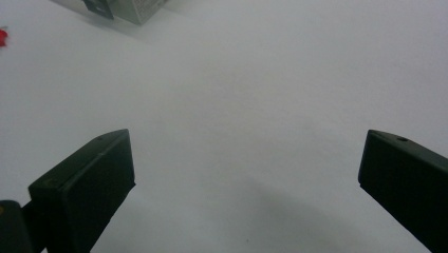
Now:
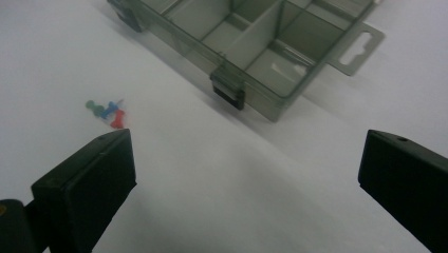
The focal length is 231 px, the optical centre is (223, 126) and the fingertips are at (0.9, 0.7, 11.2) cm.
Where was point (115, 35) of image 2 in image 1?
out of view
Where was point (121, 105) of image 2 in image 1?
[4, 30]
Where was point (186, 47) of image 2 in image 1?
out of view
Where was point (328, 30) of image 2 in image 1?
out of view
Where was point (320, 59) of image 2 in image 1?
out of view
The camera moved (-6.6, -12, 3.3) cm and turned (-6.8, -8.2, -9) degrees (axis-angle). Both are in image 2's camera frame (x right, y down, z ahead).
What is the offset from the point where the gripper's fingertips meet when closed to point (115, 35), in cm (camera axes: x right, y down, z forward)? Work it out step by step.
In image 1: out of view, so can't triangulate
Depth ≈ 20.8 cm
Right of the camera = (x - centre x) × depth / focal length = (115 - 223) × 20.8 / 231 = -9.7 cm
Down from the camera = (y - centre y) × depth / focal length = (35 - 126) × 20.8 / 231 = -8.2 cm
Offset = (right, down, depth) - fingertips = (-9.7, -8.2, 20.8) - (0.9, 0.7, 11.2) = (-10.6, -8.9, 9.6) cm
Between the fingers? no
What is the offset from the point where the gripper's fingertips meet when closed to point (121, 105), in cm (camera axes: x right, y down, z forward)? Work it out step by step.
In image 1: (4, 30)
Lens distortion: small
With the camera's turn undone = (4, 30) rotated by (6.8, 8.2, 9) degrees = (67, -21)
Shift in y = -21 - 105 = -126 px
Pixels from centre = -21 - 126 = -147 px
Depth = (focal length × move down - pixels from centre × move ahead) / shift = (231 × (-12) - (-147) × 3.3) / (-126) = (-2772 - (-485.1)) / (-126) = -2286.9 / (-126) = 18.2 cm
Right of the camera = (x - centre x) × depth / focal length = (121 - 223) × 18.2 / 231 = -8.0 cm
Down from the camera = (y - centre y) × depth / focal length = (105 - 126) × 18.2 / 231 = -1.7 cm
Offset = (right, down, depth) - fingertips = (-8.0, -1.7, 18.2) - (0.9, 0.7, 11.2) = (-8.9, -2.4, 7.0) cm
Between the fingers? no
